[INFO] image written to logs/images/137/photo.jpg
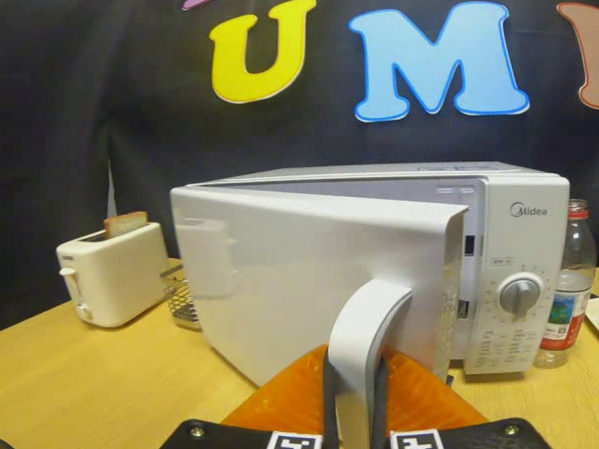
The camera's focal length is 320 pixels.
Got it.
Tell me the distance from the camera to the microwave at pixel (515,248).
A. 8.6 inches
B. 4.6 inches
A
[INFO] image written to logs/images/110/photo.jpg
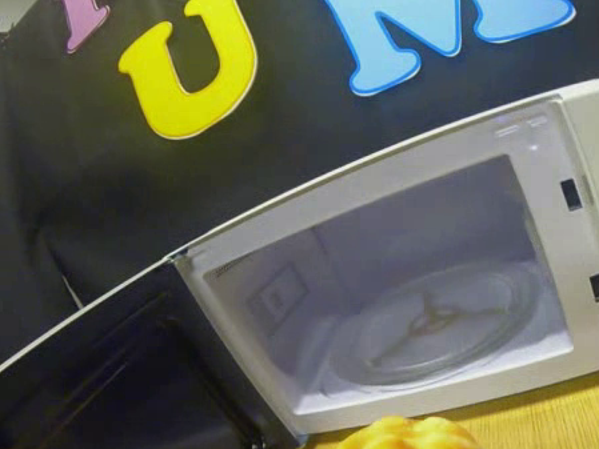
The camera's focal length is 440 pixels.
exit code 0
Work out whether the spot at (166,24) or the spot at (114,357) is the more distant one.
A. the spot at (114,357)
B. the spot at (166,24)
B
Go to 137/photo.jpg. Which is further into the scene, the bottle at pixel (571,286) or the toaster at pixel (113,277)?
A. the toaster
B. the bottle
A
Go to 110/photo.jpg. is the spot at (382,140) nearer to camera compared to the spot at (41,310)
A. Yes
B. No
A
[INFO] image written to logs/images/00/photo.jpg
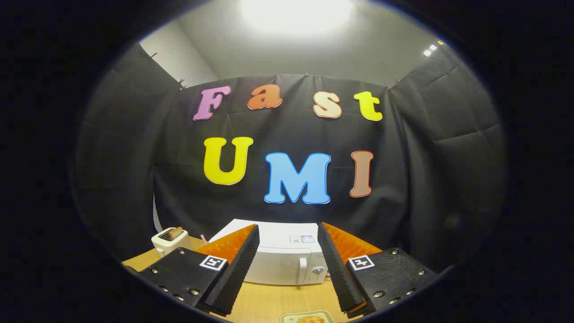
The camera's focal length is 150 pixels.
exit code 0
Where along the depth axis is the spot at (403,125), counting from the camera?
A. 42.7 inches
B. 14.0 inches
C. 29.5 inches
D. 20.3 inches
C
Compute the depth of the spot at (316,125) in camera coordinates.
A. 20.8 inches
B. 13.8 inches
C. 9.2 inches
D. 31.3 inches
D
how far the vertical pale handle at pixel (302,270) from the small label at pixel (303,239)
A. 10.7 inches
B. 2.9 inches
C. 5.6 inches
C
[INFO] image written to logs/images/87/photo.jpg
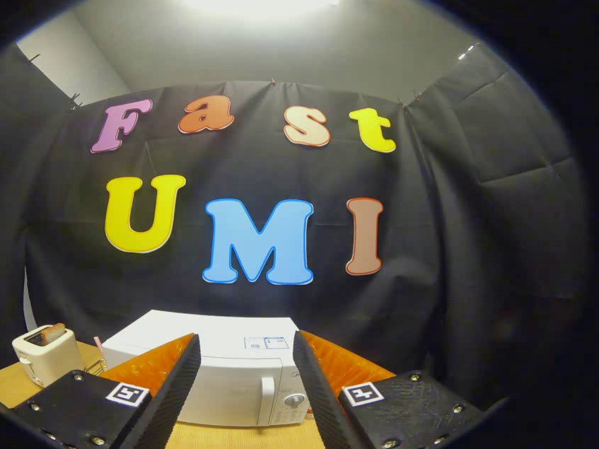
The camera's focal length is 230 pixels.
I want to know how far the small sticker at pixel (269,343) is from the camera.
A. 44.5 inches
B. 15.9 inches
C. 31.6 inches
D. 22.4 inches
B
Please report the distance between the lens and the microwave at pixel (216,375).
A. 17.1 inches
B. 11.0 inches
B
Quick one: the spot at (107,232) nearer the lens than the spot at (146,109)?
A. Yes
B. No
A
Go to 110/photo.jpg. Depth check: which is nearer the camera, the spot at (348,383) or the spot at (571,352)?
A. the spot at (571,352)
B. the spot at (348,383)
A
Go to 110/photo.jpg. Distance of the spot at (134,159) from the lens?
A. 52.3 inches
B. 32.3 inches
B
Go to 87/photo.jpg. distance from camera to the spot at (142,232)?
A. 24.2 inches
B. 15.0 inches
A
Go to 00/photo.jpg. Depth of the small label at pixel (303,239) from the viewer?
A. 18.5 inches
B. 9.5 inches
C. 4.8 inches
A
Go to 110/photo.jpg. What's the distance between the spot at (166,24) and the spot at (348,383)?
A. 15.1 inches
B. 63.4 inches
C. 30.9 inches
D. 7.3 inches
C
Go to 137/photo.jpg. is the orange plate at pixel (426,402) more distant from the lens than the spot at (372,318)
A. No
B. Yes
A
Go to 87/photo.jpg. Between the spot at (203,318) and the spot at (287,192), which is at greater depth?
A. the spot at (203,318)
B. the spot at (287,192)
B
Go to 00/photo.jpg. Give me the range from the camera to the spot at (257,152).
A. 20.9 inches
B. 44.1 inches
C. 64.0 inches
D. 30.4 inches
D
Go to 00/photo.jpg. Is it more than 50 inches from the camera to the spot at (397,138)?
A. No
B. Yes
A
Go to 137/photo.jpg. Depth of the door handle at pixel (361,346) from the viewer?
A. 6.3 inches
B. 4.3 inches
B
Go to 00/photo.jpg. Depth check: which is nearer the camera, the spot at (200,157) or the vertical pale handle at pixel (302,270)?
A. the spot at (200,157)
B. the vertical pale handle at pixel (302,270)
B
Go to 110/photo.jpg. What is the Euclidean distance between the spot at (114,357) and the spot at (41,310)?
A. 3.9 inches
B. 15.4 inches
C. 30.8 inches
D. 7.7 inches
C
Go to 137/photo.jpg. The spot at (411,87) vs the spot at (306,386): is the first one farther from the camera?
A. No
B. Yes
B
